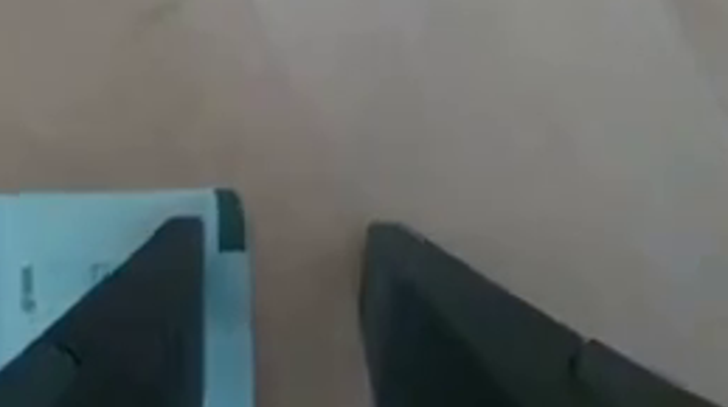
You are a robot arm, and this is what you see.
Q: Would you say point (496, 256) or point (541, 405) is farther from the camera? Return JSON.
A: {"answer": "point (496, 256)"}
Q: Tell me how far it is between point (574, 172) and point (4, 217). In centimetres, please. Return JSON.
A: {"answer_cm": 6.6}
Q: Give the depth of point (574, 209) relative to the camera. In centimetres, please. Return JSON.
A: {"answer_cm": 10.9}
Q: What depth does the camera see point (200, 91) at in centimetres? Return JSON.
A: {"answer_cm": 10.4}
Q: Say how far point (496, 256) is from point (541, 405). In centimetres, please. Return JSON.
A: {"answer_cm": 4.1}
Q: What is the depth value of point (681, 32) in centimetres? Return JSON.
A: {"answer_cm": 11.1}
Q: Point (574, 172) closer than 20 cm to the lens? Return JSON.
A: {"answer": true}
Q: What's the length of the vector from point (200, 91) to point (574, 209) in centimetres? Return JSON.
A: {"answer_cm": 4.5}
